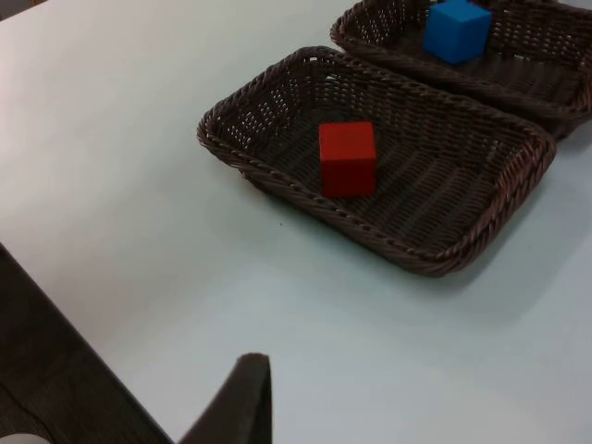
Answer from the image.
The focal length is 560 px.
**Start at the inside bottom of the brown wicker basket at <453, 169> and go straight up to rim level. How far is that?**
Roughly 52 millimetres.

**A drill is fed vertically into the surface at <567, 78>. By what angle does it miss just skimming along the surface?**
Roughly 89°.

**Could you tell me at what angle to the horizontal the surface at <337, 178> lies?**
Roughly 88°.

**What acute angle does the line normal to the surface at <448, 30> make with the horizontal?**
Roughly 6°.

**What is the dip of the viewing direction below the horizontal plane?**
Roughly 47°.

